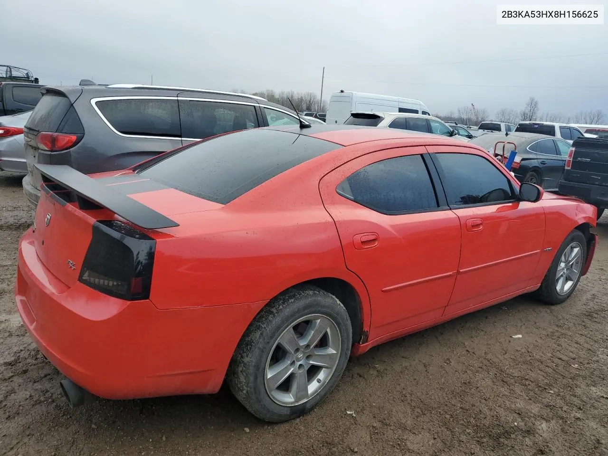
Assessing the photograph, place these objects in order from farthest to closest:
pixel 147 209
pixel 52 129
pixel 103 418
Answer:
pixel 52 129 > pixel 103 418 > pixel 147 209

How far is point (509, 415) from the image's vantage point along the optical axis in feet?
8.80

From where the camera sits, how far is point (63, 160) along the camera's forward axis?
176 inches

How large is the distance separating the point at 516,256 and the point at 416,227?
1.27m

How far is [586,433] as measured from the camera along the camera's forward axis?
2580 millimetres

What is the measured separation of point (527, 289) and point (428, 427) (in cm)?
206

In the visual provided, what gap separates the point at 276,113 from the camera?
631cm

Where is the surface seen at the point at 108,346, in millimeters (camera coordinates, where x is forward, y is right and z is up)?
(1879, -802, -484)

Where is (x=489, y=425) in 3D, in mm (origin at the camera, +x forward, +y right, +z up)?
(2578, 1047, -1111)

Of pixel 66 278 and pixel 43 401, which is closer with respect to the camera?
pixel 66 278

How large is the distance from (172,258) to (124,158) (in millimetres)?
3255

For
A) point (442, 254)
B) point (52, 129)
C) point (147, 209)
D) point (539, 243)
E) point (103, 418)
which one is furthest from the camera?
point (52, 129)

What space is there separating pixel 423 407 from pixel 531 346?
4.55ft

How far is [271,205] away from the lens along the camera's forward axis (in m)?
2.34

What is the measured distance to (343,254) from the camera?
245 centimetres

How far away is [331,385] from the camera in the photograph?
2.62 m

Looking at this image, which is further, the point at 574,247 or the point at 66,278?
the point at 574,247

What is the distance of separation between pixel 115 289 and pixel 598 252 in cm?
689

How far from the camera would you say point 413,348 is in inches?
133

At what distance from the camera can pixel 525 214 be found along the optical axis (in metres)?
3.63

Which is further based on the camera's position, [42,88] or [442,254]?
[42,88]

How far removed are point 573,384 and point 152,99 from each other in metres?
4.78

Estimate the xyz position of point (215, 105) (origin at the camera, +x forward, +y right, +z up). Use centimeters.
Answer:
(572, -111, 153)
